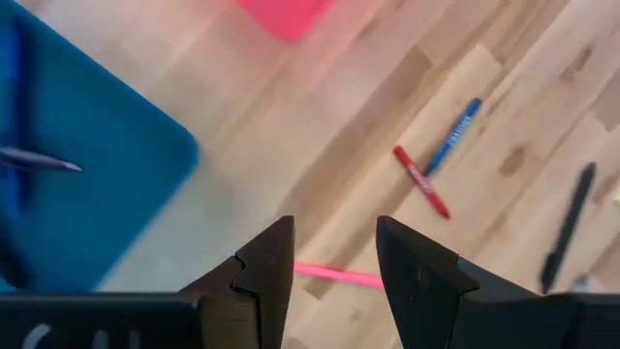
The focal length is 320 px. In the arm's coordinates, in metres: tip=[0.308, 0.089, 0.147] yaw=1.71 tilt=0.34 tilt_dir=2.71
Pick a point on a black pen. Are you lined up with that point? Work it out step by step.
Black pen: at (586, 178)
Spot straight below the gripper: (289, 188)
Gap right in the image ≈ 0.312 m
Gap up in the image ≈ 0.003 m
Image right, in the arm's axes = (cos(yaw), sin(yaw)) = (cos(1.71), sin(1.71)) = (-0.139, 0.990)
Image up, in the arm's axes = (-sin(yaw), cos(yaw)) = (-0.990, -0.139)
Move = gap right · image right + gap up · image up = 0.312 · (-0.139, 0.990) + 0.003 · (-0.990, -0.139) = (-0.046, 0.308) m
Goal = tip + move = (0.308, 0.089) + (-0.046, 0.308) = (0.262, 0.397) m
Length of the move = √((-0.046)² + 0.308²) = 0.311 m
Lined up (within 0.02 m)? 0.311 ≥ 0.02, so no
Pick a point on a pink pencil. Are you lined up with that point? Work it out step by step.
Pink pencil: at (369, 280)
Spot straight below the gripper: (289, 188)
Gap right in the image ≈ 0.074 m
Gap up in the image ≈ -0.087 m
Image right, in the arm's axes = (cos(yaw), sin(yaw)) = (cos(1.71), sin(1.71)) = (-0.139, 0.990)
Image up, in the arm's axes = (-sin(yaw), cos(yaw)) = (-0.990, -0.139)
Move = gap right · image right + gap up · image up = 0.074 · (-0.139, 0.990) + (-0.087) · (-0.990, -0.139) = (0.076, 0.085) m
Goal = tip + move = (0.308, 0.089) + (0.076, 0.085) = (0.384, 0.174) m
Length of the move = √(0.076² + 0.085²) = 0.114 m
Lined up (within 0.02 m)? 0.114 ≥ 0.02, so no
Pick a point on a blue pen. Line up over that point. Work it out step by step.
Blue pen: at (472, 108)
Spot straight below the gripper: (289, 188)
Gap right in the image ≈ 0.174 m
Gap up in the image ≈ 0.073 m
Image right, in the arm's axes = (cos(yaw), sin(yaw)) = (cos(1.71), sin(1.71)) = (-0.139, 0.990)
Image up, in the arm's axes = (-sin(yaw), cos(yaw)) = (-0.990, -0.139)
Move = gap right · image right + gap up · image up = 0.174 · (-0.139, 0.990) + 0.073 · (-0.990, -0.139) = (-0.096, 0.162) m
Goal = tip + move = (0.308, 0.089) + (-0.096, 0.162) = (0.212, 0.251) m
Length of the move = √((-0.096)² + 0.162²) = 0.188 m
Lined up before moving (within 0.02 m)? 0.188 ≥ 0.02, so no
